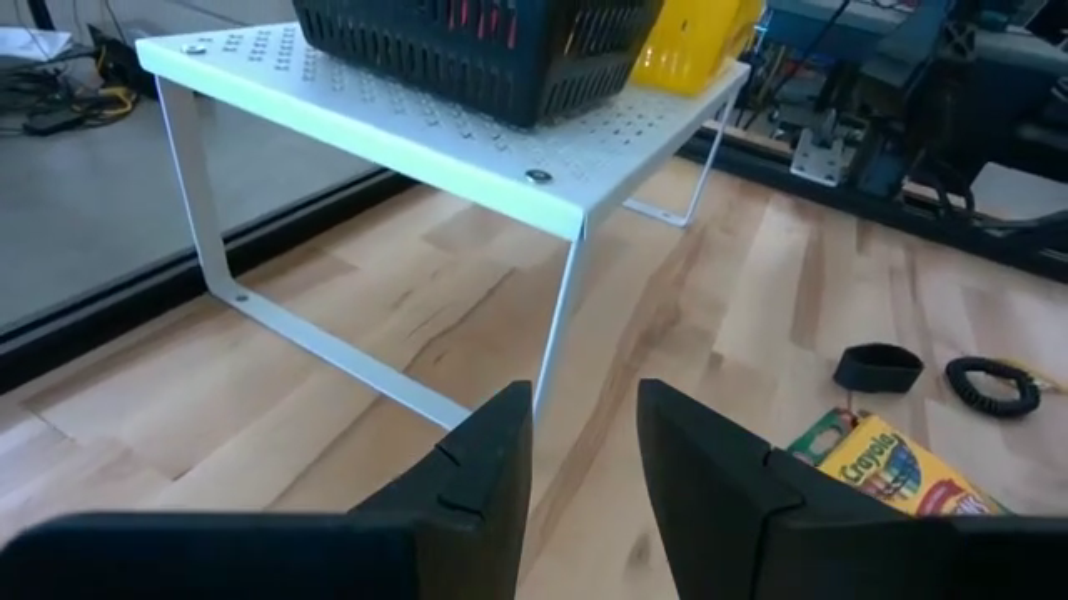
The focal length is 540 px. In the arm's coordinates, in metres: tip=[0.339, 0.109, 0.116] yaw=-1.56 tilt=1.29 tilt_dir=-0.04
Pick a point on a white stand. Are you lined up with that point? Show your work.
White stand: at (499, 142)
Going straight down, the gripper lands: below the image
Error right in the image ~ -0.026 m
Error up in the image ~ 0.119 m
Image right, in the arm's axes = (cos(yaw), sin(yaw)) = (cos(-1.56), sin(-1.56)) = (0.011, -1.000)
Image up, in the arm's axes = (-sin(yaw), cos(yaw)) = (1.000, 0.011)
Move = error right * image right + error up * image up = -0.026 * (0.011, -1.000) + 0.119 * (1.000, 0.011) = (0.119, 0.027) m
Goal = tip + move = (0.339, 0.109) + (0.119, 0.027) = (0.458, 0.136) m
Length of the move = sqrt(0.119**2 + 0.027**2) = 0.122 m
Lined up (within 0.02 m)? 0.122 >= 0.02, so no
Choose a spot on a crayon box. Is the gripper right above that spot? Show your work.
Crayon box: at (895, 475)
Going straight down, the gripper lands: below the image
Error right in the image ~ 0.188 m
Error up in the image ~ 0.088 m
Image right, in the arm's axes = (cos(yaw), sin(yaw)) = (cos(-1.56), sin(-1.56)) = (0.011, -1.000)
Image up, in the arm's axes = (-sin(yaw), cos(yaw)) = (1.000, 0.011)
Move = error right * image right + error up * image up = 0.188 * (0.011, -1.000) + 0.088 * (1.000, 0.011) = (0.090, -0.187) m
Goal = tip + move = (0.339, 0.109) + (0.090, -0.187) = (0.429, -0.078) m
Length of the move = sqrt(0.090**2 + (-0.187)**2) = 0.208 m
Lined up (within 0.02 m)? 0.208 >= 0.02, so no
